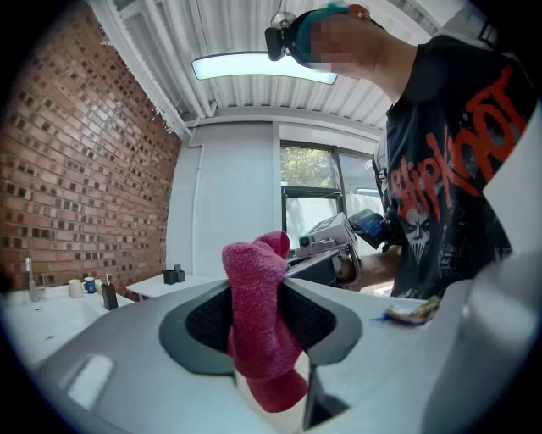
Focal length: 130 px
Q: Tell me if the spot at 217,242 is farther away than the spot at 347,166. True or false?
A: false
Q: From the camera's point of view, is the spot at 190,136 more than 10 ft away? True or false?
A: false
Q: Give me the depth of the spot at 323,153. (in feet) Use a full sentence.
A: The spot at 323,153 is at a depth of 6.2 ft.
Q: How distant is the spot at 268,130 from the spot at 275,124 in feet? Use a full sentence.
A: From the spot at 275,124 to the spot at 268,130 it is 0.4 ft.
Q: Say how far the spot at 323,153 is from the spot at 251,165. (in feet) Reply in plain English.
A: Straight-line distance, the spot at 323,153 to the spot at 251,165: 4.1 ft.
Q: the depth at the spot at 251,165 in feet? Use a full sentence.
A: The spot at 251,165 is at a depth of 4.8 ft.
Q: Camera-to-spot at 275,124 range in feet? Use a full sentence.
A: The spot at 275,124 sits 5.1 ft from the camera.
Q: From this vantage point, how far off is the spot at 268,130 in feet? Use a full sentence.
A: The camera sees the spot at 268,130 at a depth of 5.1 ft.
